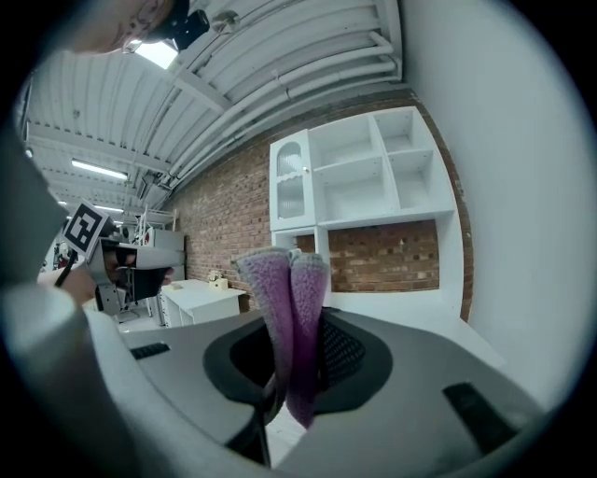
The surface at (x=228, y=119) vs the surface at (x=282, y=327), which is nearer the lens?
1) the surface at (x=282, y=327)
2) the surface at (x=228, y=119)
1) the surface at (x=282, y=327)
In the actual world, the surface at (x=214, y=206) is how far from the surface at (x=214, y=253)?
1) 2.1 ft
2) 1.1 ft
1) 2.1 ft
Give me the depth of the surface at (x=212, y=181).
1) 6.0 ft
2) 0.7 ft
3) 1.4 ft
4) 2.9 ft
1) 6.0 ft
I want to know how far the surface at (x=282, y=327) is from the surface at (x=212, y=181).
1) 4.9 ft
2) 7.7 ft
2) 7.7 ft
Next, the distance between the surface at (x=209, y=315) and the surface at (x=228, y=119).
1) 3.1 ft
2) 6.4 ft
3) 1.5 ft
2) 6.4 ft
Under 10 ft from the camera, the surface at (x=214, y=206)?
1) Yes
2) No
1) Yes
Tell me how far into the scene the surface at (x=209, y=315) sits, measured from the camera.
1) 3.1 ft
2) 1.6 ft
1) 3.1 ft
